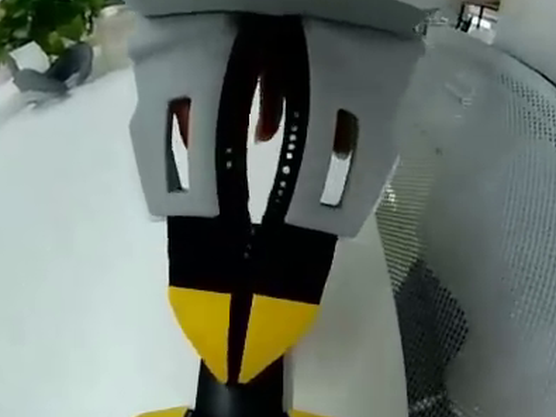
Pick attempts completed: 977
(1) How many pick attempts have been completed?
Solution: 977 pick attempts have been completed.
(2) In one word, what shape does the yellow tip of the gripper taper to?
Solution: Point
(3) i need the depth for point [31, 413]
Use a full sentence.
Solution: The photo places point [31, 413] at a depth of 89 mm.
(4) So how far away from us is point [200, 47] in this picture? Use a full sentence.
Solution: Point [200, 47] has a depth from the camera of 75 mm.
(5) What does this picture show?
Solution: A grey, black and yellow gripper is seen from above over a plain white surface, with grey mesh material to the right and green leaves at the top left.
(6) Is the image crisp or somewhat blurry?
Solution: The image is somewhat blurry and lacks fine detail.
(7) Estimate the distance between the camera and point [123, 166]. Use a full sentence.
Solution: Point [123, 166] sits 248 mm from the camera.
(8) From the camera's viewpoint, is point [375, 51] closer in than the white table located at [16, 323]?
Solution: yes
